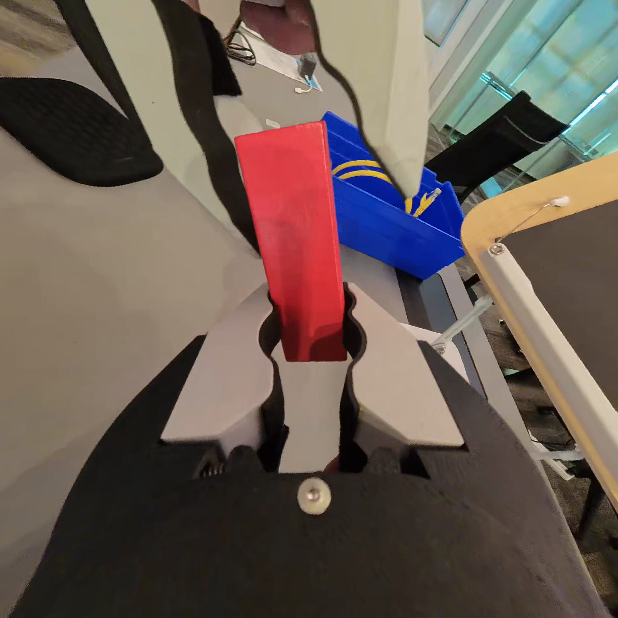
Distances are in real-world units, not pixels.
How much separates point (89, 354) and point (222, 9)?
1423 millimetres

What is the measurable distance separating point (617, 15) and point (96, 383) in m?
6.613

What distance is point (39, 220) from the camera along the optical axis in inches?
10.69

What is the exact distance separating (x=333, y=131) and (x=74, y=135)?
0.387m

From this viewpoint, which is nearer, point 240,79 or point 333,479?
point 333,479

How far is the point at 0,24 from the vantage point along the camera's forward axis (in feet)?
4.979

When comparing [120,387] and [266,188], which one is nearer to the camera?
[266,188]

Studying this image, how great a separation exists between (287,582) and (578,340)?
267 mm

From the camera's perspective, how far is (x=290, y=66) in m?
1.012

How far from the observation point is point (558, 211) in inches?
10.17

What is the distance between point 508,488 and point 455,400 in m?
0.022

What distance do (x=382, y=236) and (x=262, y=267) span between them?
200 millimetres

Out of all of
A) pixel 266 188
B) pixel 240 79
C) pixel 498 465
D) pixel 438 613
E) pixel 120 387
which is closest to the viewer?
pixel 438 613

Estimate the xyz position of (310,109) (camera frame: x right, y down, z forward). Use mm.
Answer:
(6, -634, 864)

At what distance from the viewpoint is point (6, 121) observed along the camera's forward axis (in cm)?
30.1

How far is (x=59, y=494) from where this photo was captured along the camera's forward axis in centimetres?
18.1

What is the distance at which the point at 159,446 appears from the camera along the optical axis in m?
0.062

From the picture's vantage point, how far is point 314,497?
5.2 cm

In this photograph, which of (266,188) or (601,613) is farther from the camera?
(266,188)

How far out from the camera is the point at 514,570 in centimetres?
4.1

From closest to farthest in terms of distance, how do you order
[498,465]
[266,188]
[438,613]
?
[438,613]
[498,465]
[266,188]

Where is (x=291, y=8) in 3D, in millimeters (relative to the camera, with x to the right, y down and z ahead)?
(-7, -113, 102)

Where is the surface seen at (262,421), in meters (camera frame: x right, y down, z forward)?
(-0.012, 0.029, 0.070)
